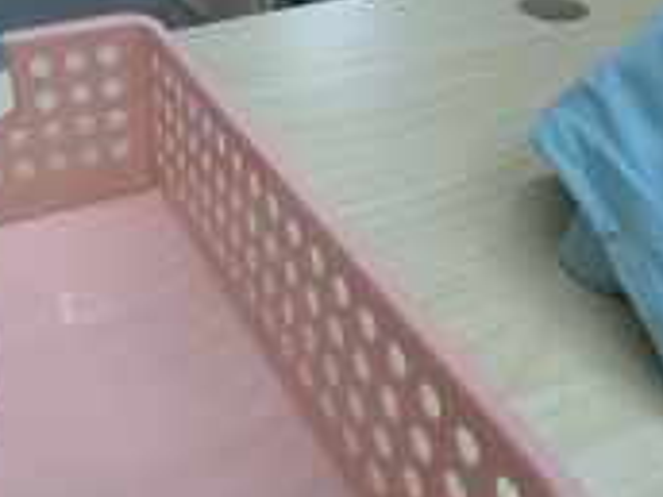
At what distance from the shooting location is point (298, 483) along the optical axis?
0.267m

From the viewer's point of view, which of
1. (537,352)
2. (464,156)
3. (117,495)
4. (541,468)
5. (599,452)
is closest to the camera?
(541,468)

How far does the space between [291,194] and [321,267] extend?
2.5 cm

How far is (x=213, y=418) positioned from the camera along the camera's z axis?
0.936 feet

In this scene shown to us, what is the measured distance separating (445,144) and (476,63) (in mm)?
106

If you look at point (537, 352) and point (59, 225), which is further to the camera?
point (59, 225)

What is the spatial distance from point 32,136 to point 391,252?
6.50 inches

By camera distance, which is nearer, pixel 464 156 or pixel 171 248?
pixel 171 248

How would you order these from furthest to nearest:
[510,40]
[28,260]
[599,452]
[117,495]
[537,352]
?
1. [510,40]
2. [28,260]
3. [537,352]
4. [599,452]
5. [117,495]

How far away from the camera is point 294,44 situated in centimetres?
53.3

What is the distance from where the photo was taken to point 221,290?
1.102 ft

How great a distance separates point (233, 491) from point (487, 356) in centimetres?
10.9

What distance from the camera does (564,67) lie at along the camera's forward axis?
0.517 metres

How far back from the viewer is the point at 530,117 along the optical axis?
464 millimetres

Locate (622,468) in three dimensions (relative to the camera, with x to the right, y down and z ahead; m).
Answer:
(0.092, 0.070, 0.280)

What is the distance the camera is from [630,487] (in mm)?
274

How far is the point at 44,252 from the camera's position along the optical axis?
13.80 inches

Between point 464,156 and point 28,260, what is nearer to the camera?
point 28,260

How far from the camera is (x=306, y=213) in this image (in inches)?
9.78

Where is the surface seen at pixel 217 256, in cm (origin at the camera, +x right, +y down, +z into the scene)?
(-4.6, 0.3, 33.2)

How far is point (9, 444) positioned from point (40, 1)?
2294mm

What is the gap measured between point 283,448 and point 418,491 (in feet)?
0.213

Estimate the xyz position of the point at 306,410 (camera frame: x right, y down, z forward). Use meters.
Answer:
(-0.009, 0.054, 0.284)
